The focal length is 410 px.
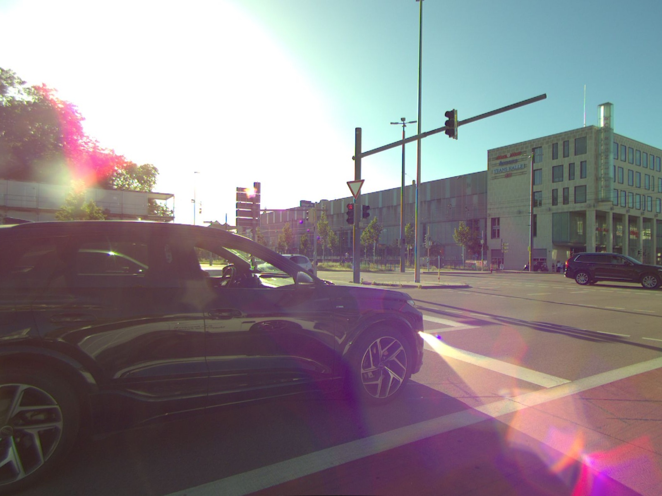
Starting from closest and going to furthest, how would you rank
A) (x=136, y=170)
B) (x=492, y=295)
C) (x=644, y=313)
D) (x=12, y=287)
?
(x=12, y=287)
(x=644, y=313)
(x=492, y=295)
(x=136, y=170)

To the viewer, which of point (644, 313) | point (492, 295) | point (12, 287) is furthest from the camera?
point (492, 295)

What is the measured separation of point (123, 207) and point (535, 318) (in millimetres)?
45661

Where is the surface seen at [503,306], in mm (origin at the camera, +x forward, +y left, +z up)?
(10956, -4680, -1531)

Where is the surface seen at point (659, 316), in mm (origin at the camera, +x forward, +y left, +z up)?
(9582, -7842, -1570)

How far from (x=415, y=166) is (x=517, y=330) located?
43.7 feet

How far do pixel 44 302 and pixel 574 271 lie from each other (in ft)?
83.6

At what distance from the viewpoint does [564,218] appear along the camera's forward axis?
62.4 metres

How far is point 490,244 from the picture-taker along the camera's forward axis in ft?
238

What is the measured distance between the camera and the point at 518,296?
44.5ft

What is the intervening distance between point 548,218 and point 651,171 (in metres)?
23.7

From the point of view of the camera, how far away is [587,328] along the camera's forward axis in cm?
798

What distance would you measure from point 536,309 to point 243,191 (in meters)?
26.3

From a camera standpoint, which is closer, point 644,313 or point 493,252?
point 644,313

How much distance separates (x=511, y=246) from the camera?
69403 millimetres

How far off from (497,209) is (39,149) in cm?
7029

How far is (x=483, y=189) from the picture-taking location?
7443 cm

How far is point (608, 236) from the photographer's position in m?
62.4

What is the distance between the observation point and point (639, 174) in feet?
224

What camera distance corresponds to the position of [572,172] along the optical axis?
61512mm

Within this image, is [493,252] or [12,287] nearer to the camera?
[12,287]

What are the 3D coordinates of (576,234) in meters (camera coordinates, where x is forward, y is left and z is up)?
(63.86, -38.92, 2.07)
